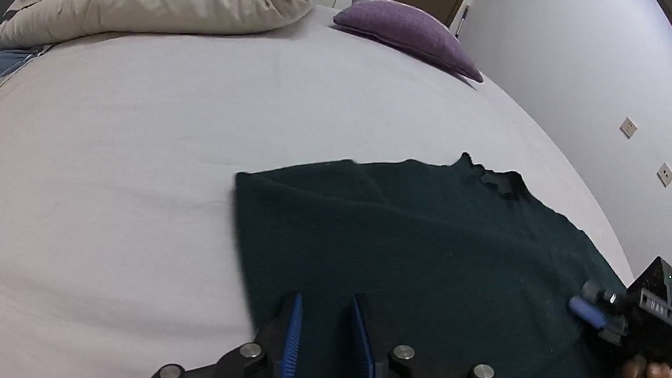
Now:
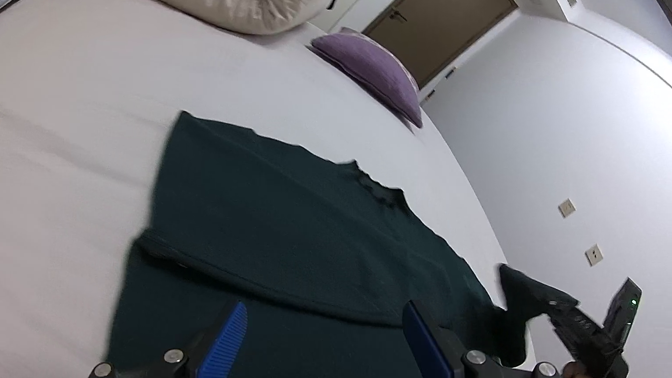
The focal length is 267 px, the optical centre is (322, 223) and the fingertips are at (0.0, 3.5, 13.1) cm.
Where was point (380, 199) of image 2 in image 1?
[505, 195]
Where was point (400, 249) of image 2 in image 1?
[543, 254]
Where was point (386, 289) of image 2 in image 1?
[552, 321]
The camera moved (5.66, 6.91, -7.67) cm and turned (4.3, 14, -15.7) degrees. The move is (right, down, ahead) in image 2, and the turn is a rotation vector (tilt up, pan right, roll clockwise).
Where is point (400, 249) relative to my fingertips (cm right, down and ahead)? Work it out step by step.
Same point in image 1: (543, 254)
Lens distortion: too large to triangulate
Depth ≈ 32.1 cm
Right of the camera ≈ 9.7 cm
Down from the camera ≈ 3.2 cm
From the fingertips = (right, down, depth) - fingertips = (9.7, 3.2, 32.1) - (0.0, 3.5, 13.1) = (9.7, -0.3, 19.0) cm
Between the fingers? no
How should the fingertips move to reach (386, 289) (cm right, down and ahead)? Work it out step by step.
Same point in image 1: (552, 321)
Lens distortion: too large to triangulate
Depth ≈ 25.8 cm
Right of the camera ≈ 6.5 cm
Down from the camera ≈ 6.7 cm
From the fingertips = (right, down, depth) - fingertips = (6.5, 6.7, 25.8) - (0.0, 3.5, 13.1) = (6.5, 3.2, 12.7) cm
Between the fingers? no
